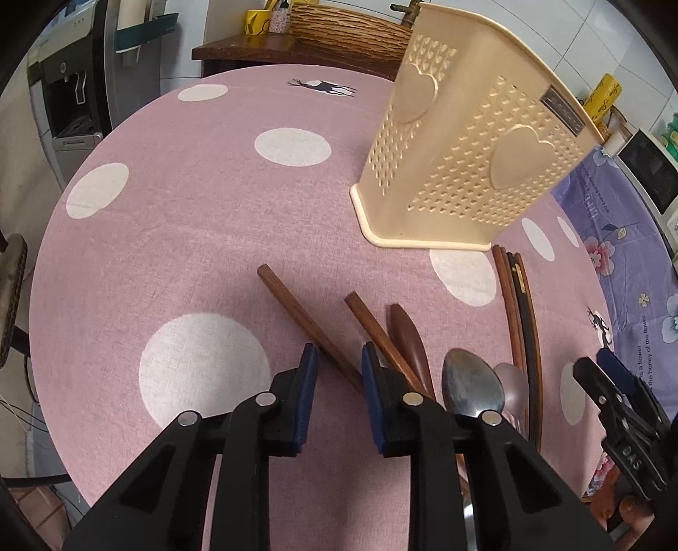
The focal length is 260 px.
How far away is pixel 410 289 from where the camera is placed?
6.57 inches

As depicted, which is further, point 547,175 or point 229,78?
point 229,78

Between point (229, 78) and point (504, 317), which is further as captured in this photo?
point (229, 78)

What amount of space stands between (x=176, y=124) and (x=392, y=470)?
13.41 inches

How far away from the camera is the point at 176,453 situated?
0.04m

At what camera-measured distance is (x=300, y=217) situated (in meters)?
0.17

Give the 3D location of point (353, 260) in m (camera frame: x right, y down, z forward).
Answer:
(0.009, -0.015, 0.165)

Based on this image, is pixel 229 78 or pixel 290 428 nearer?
pixel 290 428

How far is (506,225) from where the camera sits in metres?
0.18

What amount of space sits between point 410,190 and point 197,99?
0.968 feet

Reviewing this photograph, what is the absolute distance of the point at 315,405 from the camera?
118 millimetres

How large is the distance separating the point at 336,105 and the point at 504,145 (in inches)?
10.14

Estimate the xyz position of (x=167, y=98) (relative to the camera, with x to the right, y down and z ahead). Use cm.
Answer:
(-22.8, -24.6, 21.9)

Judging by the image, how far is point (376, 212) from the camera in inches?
6.50

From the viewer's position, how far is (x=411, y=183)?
0.428ft

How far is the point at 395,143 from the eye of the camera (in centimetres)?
13.1
